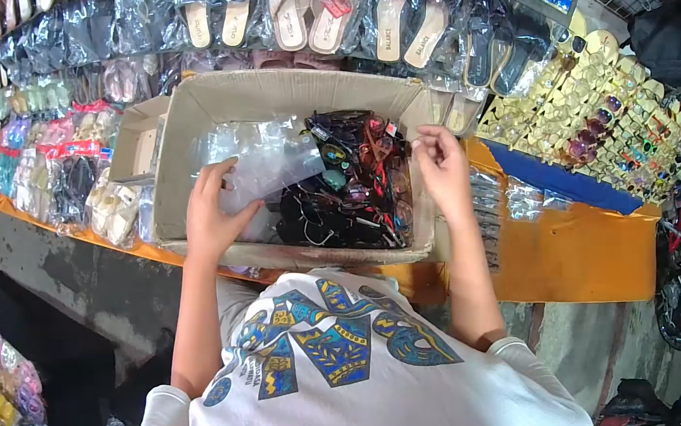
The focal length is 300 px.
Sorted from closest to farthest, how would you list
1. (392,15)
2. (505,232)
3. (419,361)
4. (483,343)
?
1. (419,361)
2. (483,343)
3. (392,15)
4. (505,232)

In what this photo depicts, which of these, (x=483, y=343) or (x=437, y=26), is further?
(x=437, y=26)

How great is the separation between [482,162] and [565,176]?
39.0 centimetres

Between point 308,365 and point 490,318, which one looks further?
point 490,318

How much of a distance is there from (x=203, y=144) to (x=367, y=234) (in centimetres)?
44.8

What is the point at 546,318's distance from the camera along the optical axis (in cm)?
139.8

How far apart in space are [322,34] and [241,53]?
0.931ft

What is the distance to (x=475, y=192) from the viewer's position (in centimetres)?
86.7

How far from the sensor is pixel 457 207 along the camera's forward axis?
1.347ft

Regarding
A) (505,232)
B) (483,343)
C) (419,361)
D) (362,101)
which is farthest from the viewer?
(505,232)

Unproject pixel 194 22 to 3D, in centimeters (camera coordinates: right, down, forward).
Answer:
(-30.5, -40.7, 48.2)

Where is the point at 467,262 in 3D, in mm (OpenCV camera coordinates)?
(187, 71, 408)

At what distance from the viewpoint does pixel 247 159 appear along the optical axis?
68.1 centimetres

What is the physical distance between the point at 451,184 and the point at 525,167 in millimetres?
716

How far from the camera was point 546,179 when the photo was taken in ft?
2.961

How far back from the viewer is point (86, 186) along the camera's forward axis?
2.410ft

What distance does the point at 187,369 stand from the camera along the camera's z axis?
352 millimetres

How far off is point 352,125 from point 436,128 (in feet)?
0.903

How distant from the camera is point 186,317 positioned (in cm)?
38.3

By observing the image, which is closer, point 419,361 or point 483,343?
point 419,361

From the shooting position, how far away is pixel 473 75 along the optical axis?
53.4 centimetres

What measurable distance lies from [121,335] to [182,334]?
1.478 m

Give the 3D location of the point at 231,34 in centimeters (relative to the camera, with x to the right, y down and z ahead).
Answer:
(-22.1, -37.0, 50.8)
